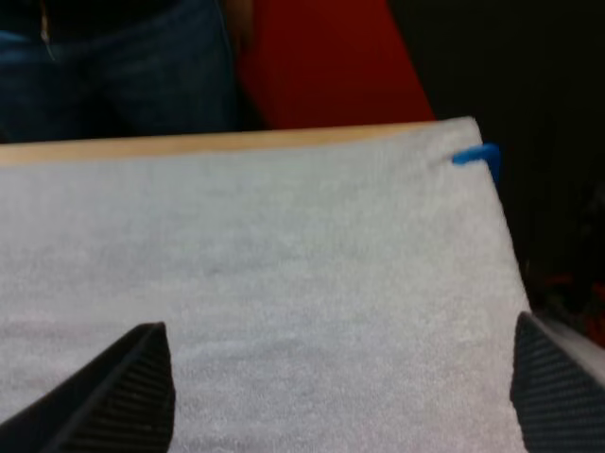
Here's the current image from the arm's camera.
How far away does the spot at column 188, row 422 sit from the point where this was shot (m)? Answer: The depth is 0.443 metres.
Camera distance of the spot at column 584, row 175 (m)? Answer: Looks like 1.034 metres.
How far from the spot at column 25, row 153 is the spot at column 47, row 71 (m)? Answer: Looks like 0.107 metres.
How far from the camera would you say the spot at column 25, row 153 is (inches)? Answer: It's about 27.5 inches away.
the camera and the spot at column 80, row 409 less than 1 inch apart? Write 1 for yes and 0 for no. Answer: 0
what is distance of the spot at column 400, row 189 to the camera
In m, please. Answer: 0.598 metres or so.
